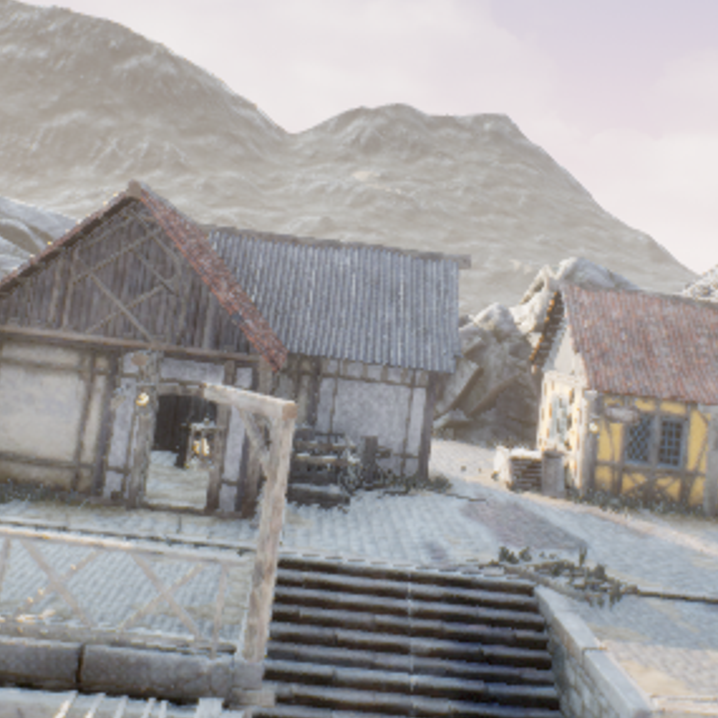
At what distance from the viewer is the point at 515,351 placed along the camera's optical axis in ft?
103

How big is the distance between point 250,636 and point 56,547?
4.60m

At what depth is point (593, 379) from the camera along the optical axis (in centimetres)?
2177

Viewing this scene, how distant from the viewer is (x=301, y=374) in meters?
21.3

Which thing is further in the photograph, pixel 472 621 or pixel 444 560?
pixel 444 560

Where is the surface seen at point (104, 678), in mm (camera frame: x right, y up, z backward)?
(-2891, -3526, -9896)

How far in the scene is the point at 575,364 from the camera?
2326cm

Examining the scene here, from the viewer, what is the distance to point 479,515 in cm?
1899

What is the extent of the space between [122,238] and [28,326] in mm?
2372

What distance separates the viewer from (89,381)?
15.7m

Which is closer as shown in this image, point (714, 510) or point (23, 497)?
point (23, 497)

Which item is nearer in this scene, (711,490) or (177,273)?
(177,273)

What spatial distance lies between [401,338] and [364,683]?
981 centimetres

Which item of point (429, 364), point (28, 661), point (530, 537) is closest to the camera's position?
point (28, 661)

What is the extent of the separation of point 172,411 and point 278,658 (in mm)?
9835

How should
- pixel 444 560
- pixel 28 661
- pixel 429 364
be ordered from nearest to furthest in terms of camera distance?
pixel 28 661, pixel 444 560, pixel 429 364

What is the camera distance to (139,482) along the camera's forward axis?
1562 cm

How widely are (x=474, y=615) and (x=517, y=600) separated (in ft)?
2.67

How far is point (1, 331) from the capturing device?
15217 mm

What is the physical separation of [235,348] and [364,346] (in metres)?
5.67

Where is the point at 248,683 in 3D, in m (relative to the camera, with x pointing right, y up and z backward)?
(-1.28, -3.64, -10.04)

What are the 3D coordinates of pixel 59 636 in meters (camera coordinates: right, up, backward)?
(-3.46, -3.10, -9.99)

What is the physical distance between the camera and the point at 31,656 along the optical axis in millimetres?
9832
